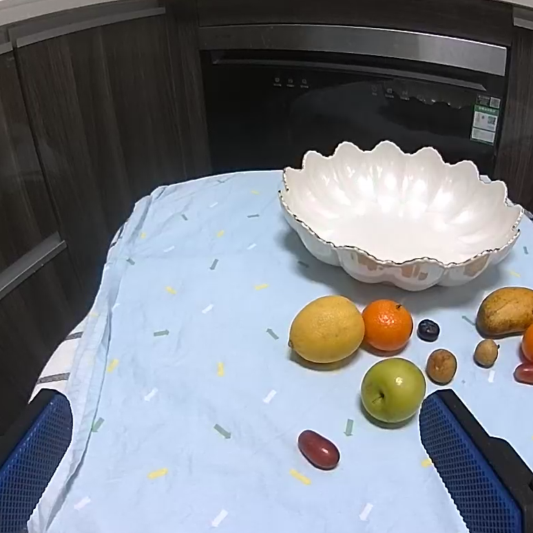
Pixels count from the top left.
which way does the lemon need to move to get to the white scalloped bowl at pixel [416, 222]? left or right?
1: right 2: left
1: right

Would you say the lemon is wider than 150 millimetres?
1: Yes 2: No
2: No

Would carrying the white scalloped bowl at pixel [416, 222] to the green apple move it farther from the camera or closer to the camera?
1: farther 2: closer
2: closer

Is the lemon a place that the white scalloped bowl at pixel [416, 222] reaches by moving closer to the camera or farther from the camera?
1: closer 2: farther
1: closer

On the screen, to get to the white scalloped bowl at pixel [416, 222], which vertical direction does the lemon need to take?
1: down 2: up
2: up

